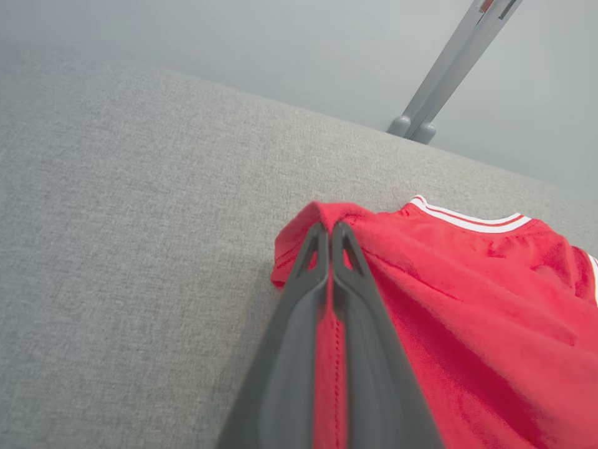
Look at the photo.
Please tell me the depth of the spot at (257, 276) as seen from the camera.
19.9 cm
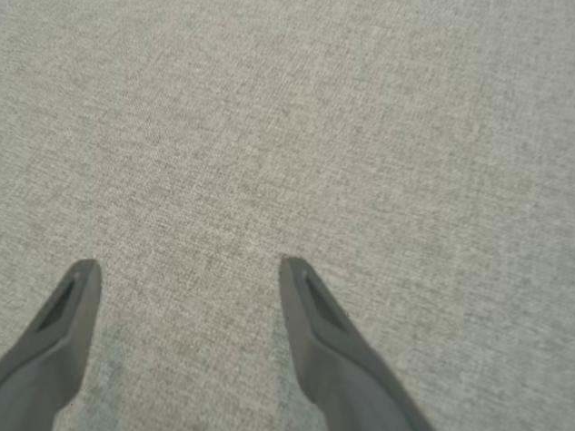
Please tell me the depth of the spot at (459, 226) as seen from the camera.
14.3 cm
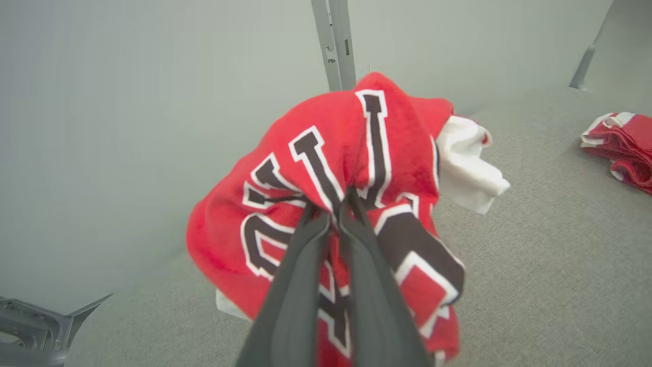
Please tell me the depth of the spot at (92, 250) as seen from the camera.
61.1 cm
